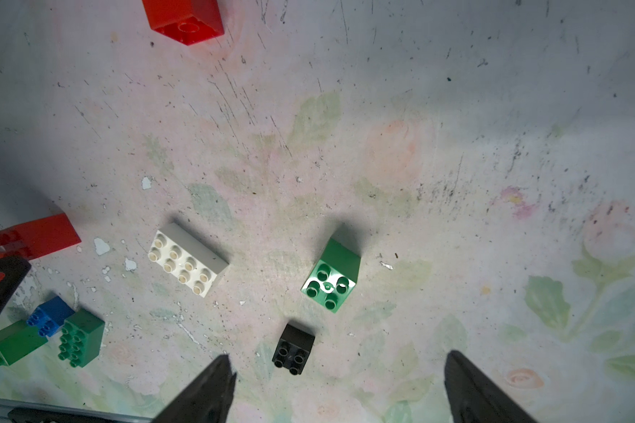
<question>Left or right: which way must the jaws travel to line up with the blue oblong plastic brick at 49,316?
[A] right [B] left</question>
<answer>[B]</answer>
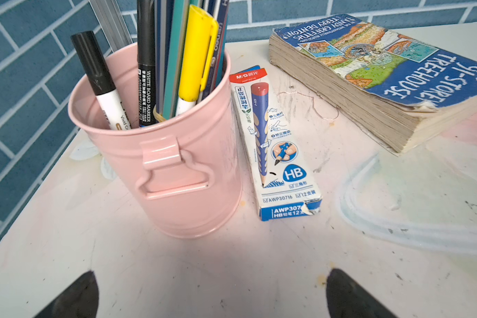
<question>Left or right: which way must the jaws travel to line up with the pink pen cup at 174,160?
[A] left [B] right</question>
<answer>[A]</answer>
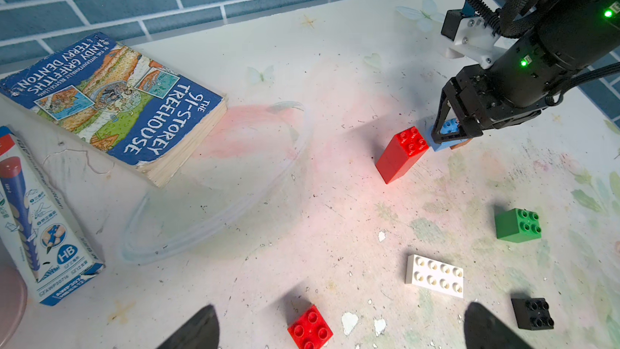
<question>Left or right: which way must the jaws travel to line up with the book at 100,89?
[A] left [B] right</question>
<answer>[A]</answer>
